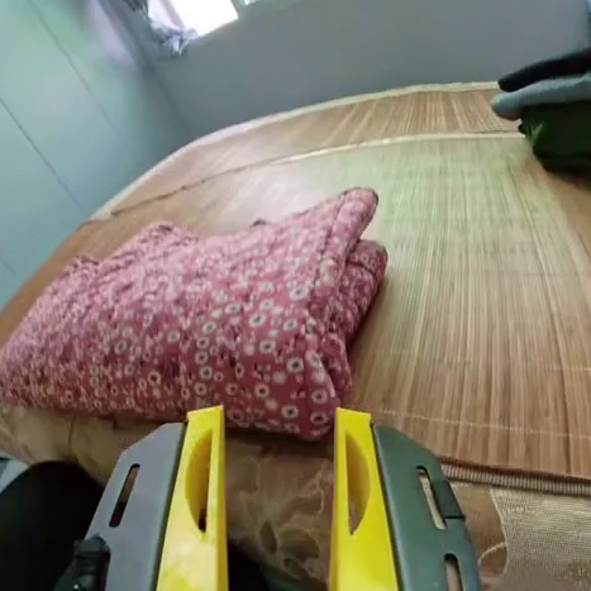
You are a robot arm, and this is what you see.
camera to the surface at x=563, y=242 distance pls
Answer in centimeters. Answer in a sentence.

The estimated depth of the surface at x=563, y=242 from the camera is 38.5 cm.

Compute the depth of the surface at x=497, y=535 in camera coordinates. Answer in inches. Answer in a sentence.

Measured from the camera, the surface at x=497, y=535 is 6.7 in away.

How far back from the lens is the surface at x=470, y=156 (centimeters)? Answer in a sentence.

The distance from the camera to the surface at x=470, y=156 is 65.7 cm.

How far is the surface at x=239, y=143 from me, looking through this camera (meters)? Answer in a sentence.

The distance from the camera to the surface at x=239, y=143 is 1.313 m.

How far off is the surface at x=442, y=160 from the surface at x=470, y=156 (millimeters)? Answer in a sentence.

The distance separating the surface at x=470, y=156 and the surface at x=442, y=160 is roughly 58 mm.

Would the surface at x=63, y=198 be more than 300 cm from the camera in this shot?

no

